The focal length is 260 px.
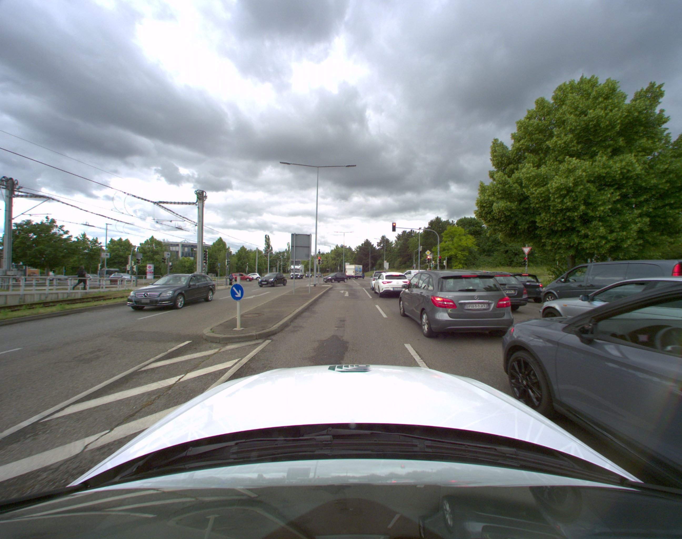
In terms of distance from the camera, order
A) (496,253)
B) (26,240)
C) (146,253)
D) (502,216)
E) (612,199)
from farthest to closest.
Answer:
(146,253) → (496,253) → (26,240) → (502,216) → (612,199)

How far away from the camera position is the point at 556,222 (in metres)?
13.3

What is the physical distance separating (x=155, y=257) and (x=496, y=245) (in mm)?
85360

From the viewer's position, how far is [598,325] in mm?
2198

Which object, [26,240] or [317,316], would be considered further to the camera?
[26,240]

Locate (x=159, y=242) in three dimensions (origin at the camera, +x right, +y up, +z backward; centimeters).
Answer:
(-5403, 727, -7386)

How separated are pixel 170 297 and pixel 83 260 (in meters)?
76.5

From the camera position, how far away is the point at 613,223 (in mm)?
12114

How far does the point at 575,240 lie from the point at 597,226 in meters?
1.00

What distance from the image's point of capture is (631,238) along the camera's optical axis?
11.6 meters

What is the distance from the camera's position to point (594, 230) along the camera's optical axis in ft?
40.4

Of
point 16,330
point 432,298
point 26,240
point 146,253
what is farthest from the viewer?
point 146,253

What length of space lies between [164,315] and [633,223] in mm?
20507

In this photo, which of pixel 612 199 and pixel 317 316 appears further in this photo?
pixel 612 199

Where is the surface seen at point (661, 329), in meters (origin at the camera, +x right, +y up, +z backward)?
(2.41, -0.46, -1.94)

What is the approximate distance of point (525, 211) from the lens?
49.7 ft

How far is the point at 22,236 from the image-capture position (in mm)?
25620

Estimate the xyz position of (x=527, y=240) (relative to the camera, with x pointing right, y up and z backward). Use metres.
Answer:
(11.27, 1.65, -15.79)

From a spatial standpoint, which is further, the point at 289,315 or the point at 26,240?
the point at 26,240

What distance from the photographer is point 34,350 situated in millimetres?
5014

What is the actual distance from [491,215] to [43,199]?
32.4m

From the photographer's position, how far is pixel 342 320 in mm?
7705

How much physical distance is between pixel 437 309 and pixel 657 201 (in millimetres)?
15343
